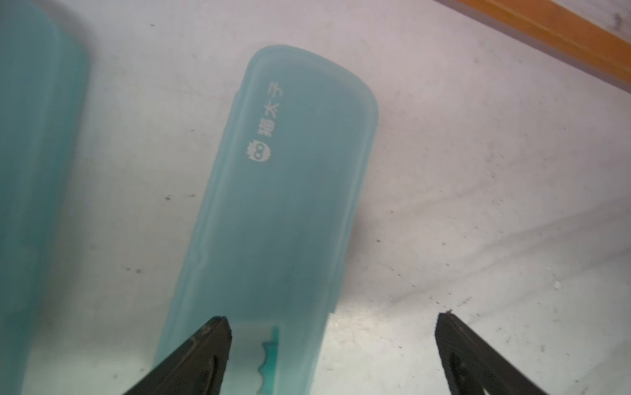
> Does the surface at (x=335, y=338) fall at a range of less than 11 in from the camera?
yes
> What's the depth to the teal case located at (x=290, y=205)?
4.8 in
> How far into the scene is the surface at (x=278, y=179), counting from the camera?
4.8 in
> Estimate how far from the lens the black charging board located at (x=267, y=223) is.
no black charging board in this image
